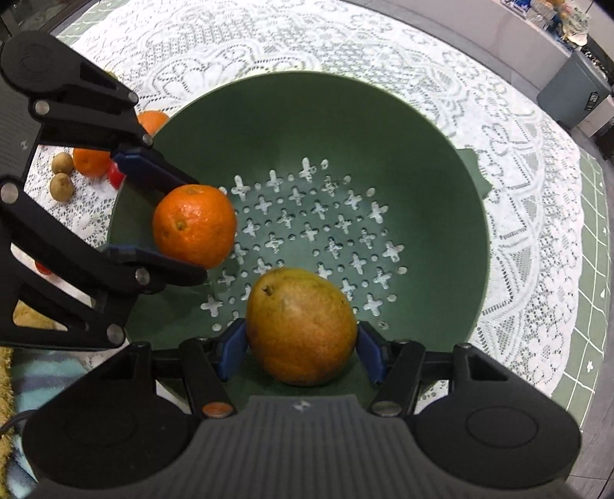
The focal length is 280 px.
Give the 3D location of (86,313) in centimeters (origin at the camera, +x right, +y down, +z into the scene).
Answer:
(-6.9, 1.8, 7.2)

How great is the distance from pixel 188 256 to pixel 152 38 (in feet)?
1.273

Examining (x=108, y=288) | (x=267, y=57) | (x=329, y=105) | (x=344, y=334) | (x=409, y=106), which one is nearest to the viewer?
(x=108, y=288)

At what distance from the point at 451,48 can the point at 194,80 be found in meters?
0.364

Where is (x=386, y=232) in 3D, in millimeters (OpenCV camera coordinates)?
(63, -20, 212)

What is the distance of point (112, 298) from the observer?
0.288 feet

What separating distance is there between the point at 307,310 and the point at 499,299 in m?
0.190

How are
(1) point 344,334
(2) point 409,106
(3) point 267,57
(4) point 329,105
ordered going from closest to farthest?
1. (1) point 344,334
2. (2) point 409,106
3. (4) point 329,105
4. (3) point 267,57

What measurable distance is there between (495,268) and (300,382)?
0.649 feet

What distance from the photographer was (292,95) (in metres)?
0.165

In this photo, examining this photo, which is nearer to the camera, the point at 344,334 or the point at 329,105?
the point at 344,334

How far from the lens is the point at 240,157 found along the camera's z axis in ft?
0.640

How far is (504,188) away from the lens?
0.779ft

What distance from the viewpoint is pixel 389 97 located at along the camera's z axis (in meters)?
0.150

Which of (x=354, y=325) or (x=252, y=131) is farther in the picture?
(x=252, y=131)

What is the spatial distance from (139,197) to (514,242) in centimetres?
30.5

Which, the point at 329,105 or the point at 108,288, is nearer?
the point at 108,288

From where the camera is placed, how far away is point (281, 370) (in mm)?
124

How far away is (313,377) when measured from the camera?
4.88 inches

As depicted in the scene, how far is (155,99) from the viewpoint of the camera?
247 mm

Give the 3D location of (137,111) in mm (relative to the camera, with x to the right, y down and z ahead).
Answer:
(-177, -158, 243)

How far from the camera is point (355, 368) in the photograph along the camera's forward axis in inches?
5.45

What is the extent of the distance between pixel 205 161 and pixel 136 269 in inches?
4.09
